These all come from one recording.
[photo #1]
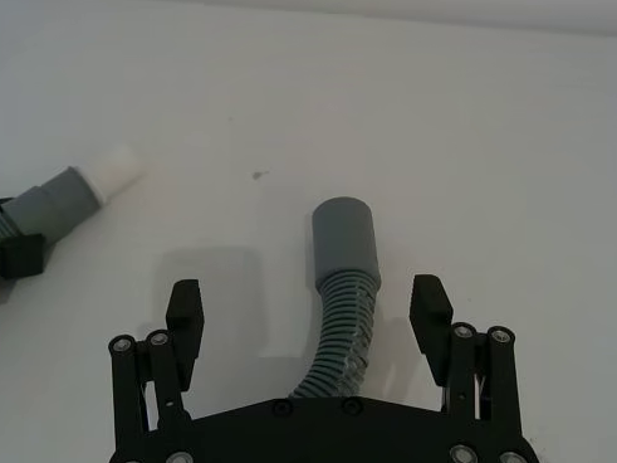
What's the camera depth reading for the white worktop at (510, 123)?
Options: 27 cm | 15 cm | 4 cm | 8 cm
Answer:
27 cm
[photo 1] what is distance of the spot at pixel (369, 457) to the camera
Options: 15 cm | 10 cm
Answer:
10 cm
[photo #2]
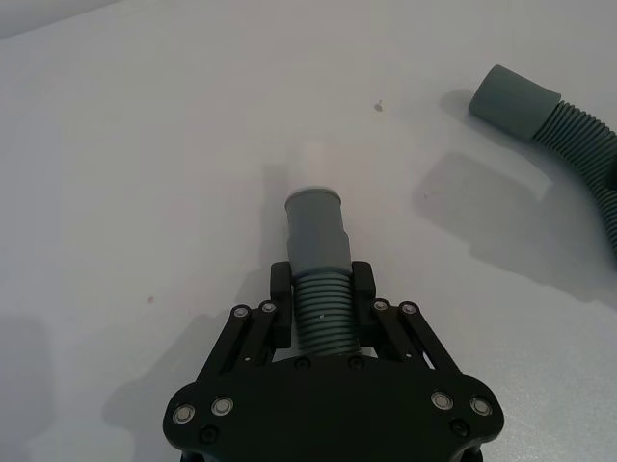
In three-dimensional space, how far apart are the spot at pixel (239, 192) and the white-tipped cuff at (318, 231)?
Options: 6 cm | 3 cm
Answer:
6 cm
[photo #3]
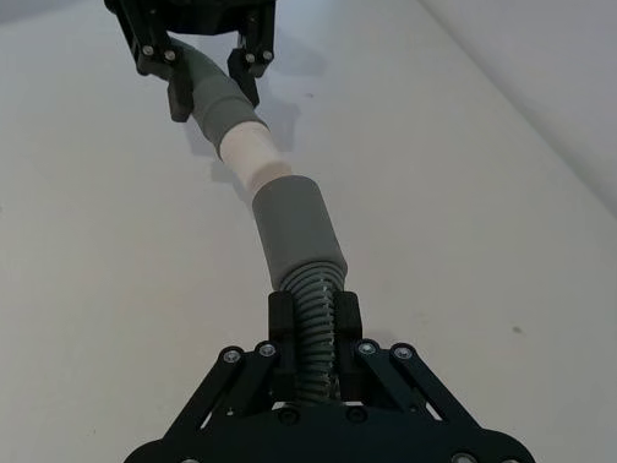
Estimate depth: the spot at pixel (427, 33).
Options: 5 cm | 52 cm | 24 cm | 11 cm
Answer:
52 cm
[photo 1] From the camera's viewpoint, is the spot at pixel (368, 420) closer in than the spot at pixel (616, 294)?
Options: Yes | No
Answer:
Yes
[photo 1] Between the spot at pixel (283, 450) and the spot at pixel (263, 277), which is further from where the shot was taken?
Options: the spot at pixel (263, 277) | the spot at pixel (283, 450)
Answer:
the spot at pixel (263, 277)
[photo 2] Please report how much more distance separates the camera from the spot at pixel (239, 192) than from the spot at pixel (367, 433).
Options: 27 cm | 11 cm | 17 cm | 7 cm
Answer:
11 cm
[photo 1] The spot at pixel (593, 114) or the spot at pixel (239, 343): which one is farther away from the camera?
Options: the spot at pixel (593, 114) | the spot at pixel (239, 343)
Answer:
the spot at pixel (593, 114)
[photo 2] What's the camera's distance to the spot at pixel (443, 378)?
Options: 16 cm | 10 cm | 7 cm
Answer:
10 cm
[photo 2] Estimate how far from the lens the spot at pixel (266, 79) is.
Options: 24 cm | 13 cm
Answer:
24 cm
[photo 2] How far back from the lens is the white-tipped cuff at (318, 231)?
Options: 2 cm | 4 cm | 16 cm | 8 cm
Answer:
16 cm
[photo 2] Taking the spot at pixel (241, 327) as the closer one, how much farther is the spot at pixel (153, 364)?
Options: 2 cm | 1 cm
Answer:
2 cm
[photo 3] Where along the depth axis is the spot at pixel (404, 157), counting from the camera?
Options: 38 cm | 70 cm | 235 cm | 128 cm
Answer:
38 cm
